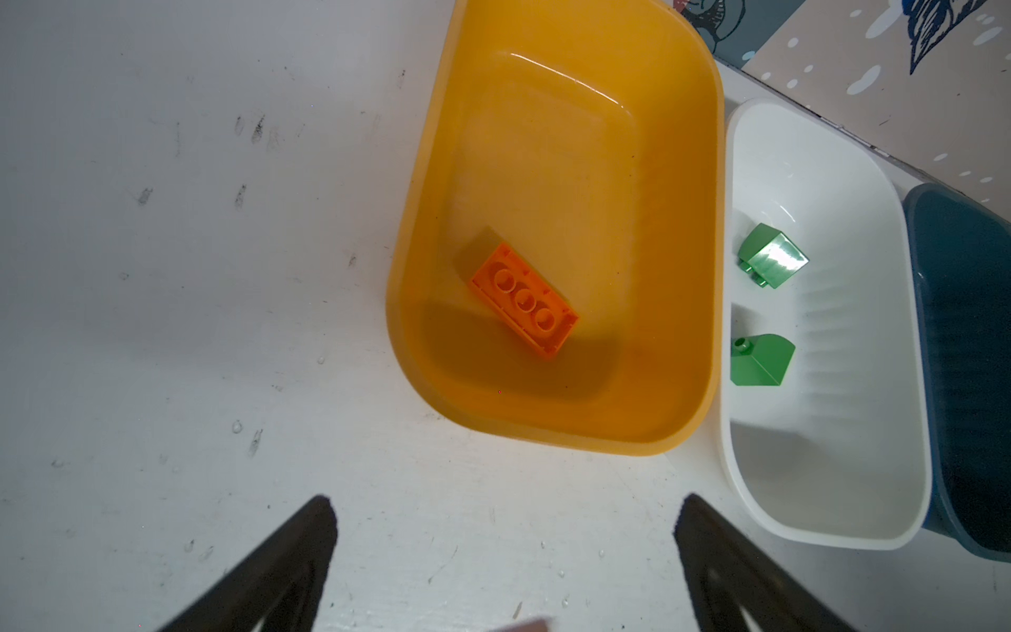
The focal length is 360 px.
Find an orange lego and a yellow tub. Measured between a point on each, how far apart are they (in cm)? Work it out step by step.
Orange lego: at (507, 284), depth ≈ 20.6 cm
Yellow tub: at (570, 154), depth ≈ 24.9 cm
Offset in the image plane ≈ 9.8 cm
Depth offset = 24.9 - 20.6 = 4.3 cm
Straight-line distance = sqrt(offset in the image plane^2 + depth offset^2) = sqrt(9.8^2 + 4.3^2) = 10.7 cm
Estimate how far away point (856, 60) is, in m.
0.339
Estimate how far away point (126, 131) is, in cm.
17.6
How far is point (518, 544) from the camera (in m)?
0.198
